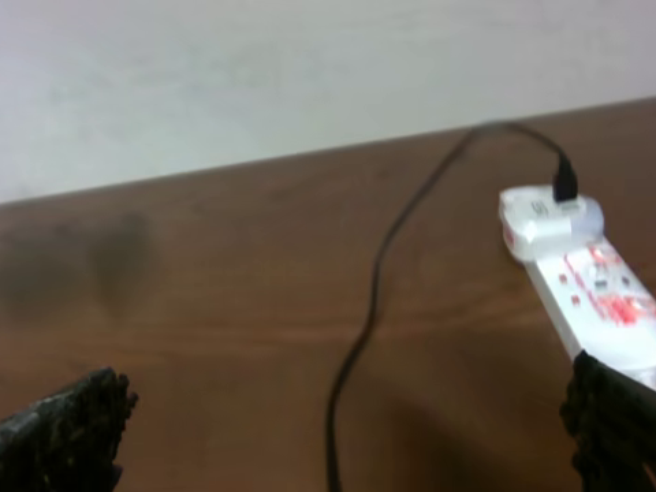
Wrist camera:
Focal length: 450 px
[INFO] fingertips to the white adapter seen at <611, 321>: 26.5cm
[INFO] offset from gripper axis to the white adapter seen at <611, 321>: right by 17.9cm / down by 9.5cm
